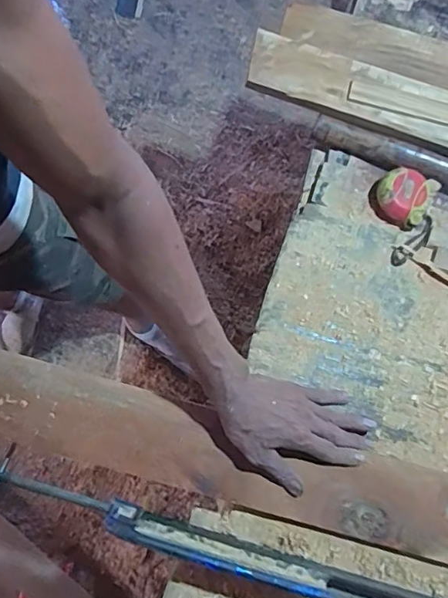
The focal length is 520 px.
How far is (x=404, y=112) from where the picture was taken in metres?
0.71

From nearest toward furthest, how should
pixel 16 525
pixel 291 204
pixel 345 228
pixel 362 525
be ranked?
pixel 362 525 → pixel 345 228 → pixel 16 525 → pixel 291 204

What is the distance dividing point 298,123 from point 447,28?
2.365 ft

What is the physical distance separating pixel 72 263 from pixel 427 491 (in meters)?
0.55

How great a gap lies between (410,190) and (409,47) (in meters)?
0.21

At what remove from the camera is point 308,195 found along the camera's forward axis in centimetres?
73.2

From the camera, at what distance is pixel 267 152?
1.50m

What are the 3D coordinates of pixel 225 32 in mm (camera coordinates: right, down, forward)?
(4, -815, 1577)

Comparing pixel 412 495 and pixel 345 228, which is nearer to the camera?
pixel 412 495

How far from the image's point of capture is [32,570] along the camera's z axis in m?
1.22

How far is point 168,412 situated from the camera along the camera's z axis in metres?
0.62

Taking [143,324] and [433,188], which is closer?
[433,188]

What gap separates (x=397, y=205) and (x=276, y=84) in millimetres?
232

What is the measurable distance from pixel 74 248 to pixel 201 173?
2.741 feet

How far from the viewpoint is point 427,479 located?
0.63 meters

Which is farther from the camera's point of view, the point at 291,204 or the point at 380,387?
the point at 291,204

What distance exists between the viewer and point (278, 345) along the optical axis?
673 mm

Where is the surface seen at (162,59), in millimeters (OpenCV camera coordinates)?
(-184, -711, 1521)

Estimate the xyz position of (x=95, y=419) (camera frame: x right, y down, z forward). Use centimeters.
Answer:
(-15.5, 14.4, 61.4)

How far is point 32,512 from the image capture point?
1.26 m

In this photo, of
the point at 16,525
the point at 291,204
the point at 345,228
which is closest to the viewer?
the point at 345,228

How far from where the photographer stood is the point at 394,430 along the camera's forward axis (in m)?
0.66

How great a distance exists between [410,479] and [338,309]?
0.22m
